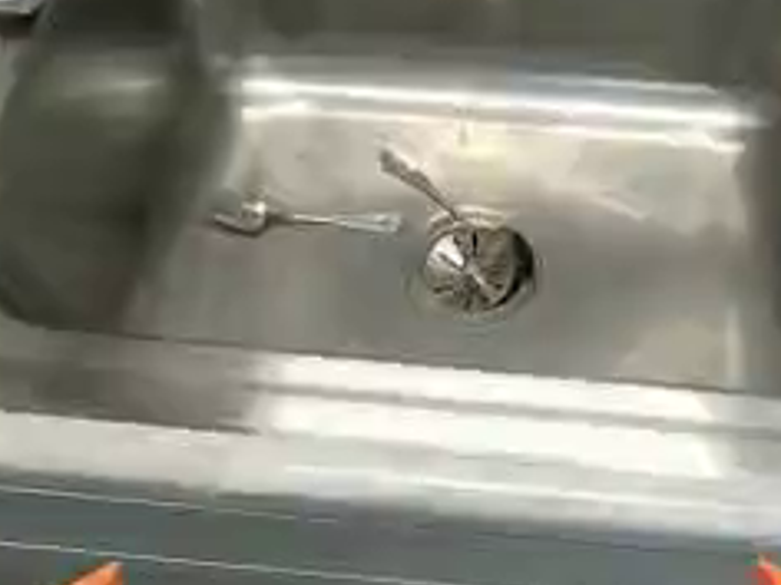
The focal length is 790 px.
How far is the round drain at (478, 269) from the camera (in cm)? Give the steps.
Real span ≈ 8.3 cm
Edges: (428, 249), (530, 290)
Span in pixels = sqrt((530 - 428)^2 + (290 - 249)^2) = 110 px
Distance = focal length * real span / span in pixels = 790 * 8.3 / 110 = 59.6 cm
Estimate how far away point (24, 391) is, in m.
0.38
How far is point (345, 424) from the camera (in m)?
0.37
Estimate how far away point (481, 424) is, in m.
0.37
